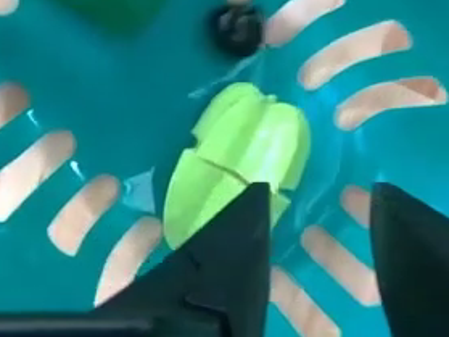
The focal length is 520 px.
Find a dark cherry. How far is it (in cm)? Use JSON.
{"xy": [237, 20], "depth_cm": 22.7}
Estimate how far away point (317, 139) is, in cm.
25.1
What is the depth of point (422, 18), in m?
0.185
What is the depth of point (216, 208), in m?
0.195
